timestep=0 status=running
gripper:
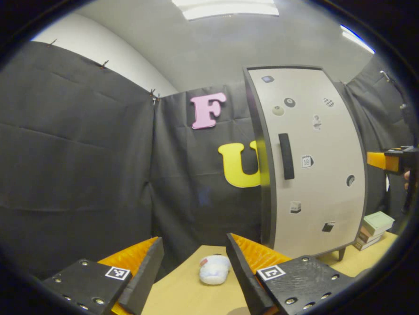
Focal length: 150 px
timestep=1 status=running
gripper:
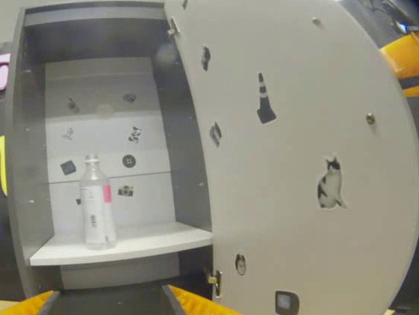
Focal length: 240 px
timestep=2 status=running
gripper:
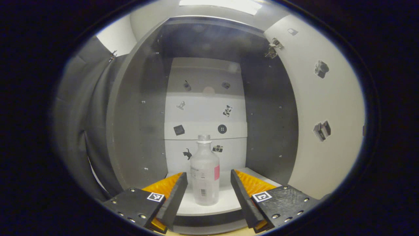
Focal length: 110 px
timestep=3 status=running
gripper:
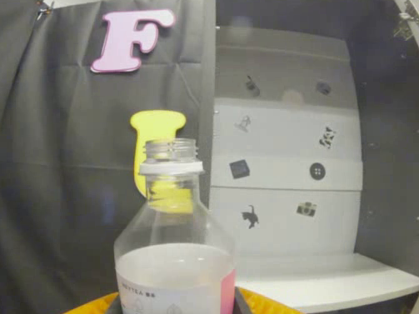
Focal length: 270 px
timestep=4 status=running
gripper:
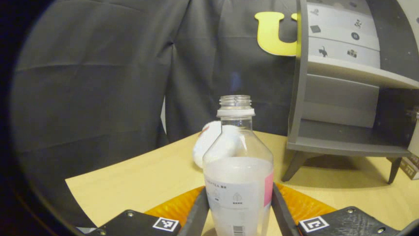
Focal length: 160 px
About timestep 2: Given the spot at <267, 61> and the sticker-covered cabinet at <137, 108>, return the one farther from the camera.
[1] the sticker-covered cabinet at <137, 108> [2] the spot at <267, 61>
2

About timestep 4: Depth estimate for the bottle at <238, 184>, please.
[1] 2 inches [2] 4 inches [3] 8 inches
2

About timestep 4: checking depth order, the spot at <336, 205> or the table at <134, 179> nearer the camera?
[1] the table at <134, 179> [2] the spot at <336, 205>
2

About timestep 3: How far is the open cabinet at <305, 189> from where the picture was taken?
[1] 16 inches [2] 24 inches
2

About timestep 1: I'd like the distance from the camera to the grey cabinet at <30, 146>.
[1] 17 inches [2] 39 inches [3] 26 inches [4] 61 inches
1

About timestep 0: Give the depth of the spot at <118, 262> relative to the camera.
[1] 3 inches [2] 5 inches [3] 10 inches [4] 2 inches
1

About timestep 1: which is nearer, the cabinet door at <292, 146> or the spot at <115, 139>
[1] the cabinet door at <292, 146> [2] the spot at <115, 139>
1

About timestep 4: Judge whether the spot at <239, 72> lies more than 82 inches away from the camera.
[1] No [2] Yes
1

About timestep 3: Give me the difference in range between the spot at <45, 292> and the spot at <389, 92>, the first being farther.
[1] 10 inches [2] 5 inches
1

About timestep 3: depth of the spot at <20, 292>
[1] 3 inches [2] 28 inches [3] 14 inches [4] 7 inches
2

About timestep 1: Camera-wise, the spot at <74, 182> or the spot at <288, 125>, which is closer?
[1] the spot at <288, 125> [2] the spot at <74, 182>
1

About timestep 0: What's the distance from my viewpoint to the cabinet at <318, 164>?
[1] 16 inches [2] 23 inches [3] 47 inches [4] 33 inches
1

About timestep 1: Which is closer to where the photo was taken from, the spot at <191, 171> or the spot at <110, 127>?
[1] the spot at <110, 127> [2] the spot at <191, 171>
2

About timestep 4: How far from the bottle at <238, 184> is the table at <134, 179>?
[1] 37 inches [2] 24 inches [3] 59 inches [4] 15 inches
4

